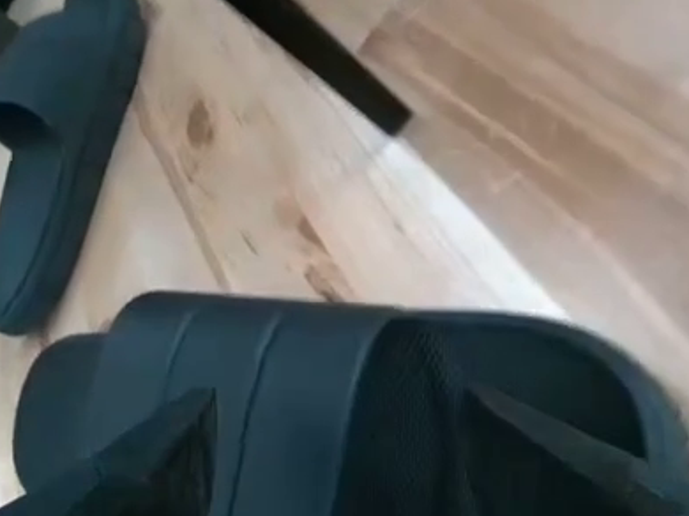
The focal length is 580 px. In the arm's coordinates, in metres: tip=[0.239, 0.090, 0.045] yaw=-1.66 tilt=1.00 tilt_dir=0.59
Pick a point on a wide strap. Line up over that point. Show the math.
Wide strap: pixel (324, 432)
Where the gripper would land: (415, 422)
Error right in the image ≈ -0.013 m
Error up in the image ≈ -0.002 m
Image right, in the arm's axes = (cos(yaw), sin(yaw)) = (cos(-1.66), sin(-1.66)) = (-0.089, -0.996)
Image up, in the arm's axes = (-sin(yaw), cos(yaw)) = (0.996, -0.089)
Move = error right · image right + error up · image up = -0.013 · (-0.089, -0.996) + (-0.002) · (0.996, -0.089) = (-0.001, 0.013) m
Target = tip + move = (0.239, 0.090) + (-0.001, 0.013) = (0.238, 0.103) m
Distance to move = √((-0.001)² + 0.013²) = 0.013 m
Lined up before moving (within 0.02 m)? 0.013 < 0.02, so yes
